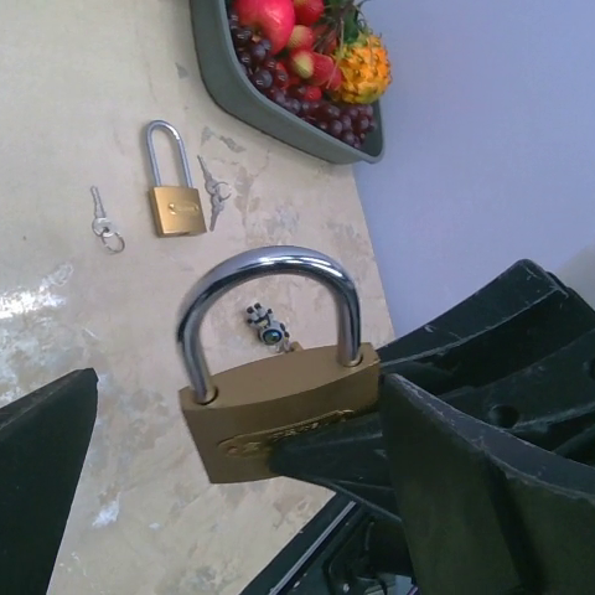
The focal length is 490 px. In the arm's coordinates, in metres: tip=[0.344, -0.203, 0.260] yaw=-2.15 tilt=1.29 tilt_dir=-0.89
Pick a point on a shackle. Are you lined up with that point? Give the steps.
Shackle: at (269, 260)
Going straight down, the gripper lands at: (211, 384)
Offset right in the picture ≈ -0.014 m (as if seen from straight overhead; perspective puts the point's pixel right of the landing spot)
Offset up in the picture ≈ 0.028 m
Picture right, in the arm's axes = (cos(yaw), sin(yaw)) = (cos(-2.15), sin(-2.15)) = (-0.547, -0.837)
Picture up, in the arm's axes = (-sin(yaw), cos(yaw)) = (0.837, -0.547)
Move = offset right × picture right + offset up × picture up = -0.014 × (-0.547, -0.837) + 0.028 × (0.837, -0.547) = (0.031, -0.004) m
New position = tip + move = (0.344, -0.203) + (0.031, -0.004) = (0.375, -0.207) m
Length of the move = √(0.031² + (-0.004)²) = 0.031 m
Lined up (within 0.02 m)? 0.031 ≥ 0.02, so no
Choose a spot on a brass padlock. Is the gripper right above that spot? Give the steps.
Brass padlock: at (242, 409)
Going straight down, the gripper lands at: (211, 384)
Offset right in the picture ≈ 0.008 m
Offset up in the picture ≈ -0.007 m
Picture right, in the arm's axes = (cos(yaw), sin(yaw)) = (cos(-2.15), sin(-2.15)) = (-0.547, -0.837)
Picture up, in the arm's axes = (-sin(yaw), cos(yaw)) = (0.837, -0.547)
Move = offset right × picture right + offset up × picture up = 0.008 × (-0.547, -0.837) + (-0.007) × (0.837, -0.547) = (-0.010, -0.003) m
New position = tip + move = (0.344, -0.203) + (-0.010, -0.003) = (0.334, -0.206) m
Length of the move = √((-0.010)² + (-0.003)²) = 0.010 m
Lined up (within 0.02 m)? 0.010 < 0.02, so yes
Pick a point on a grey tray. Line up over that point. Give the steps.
Grey tray: at (231, 89)
Going straight down, the gripper lands at: (211, 384)
Offset right in the picture ≈ 0.185 m
Offset up in the picture ≈ 0.354 m
Picture right, in the arm's axes = (cos(yaw), sin(yaw)) = (cos(-2.15), sin(-2.15)) = (-0.547, -0.837)
Picture up, in the arm's axes = (-sin(yaw), cos(yaw)) = (0.837, -0.547)
Move = offset right × picture right + offset up × picture up = 0.185 × (-0.547, -0.837) + 0.354 × (0.837, -0.547) = (0.195, -0.348) m
New position = tip + move = (0.344, -0.203) + (0.195, -0.348) = (0.539, -0.551) m
Length of the move = √(0.195² + (-0.348)²) = 0.399 m
Lined up to begin with (within 0.02 m)? 0.399 ≥ 0.02, so no
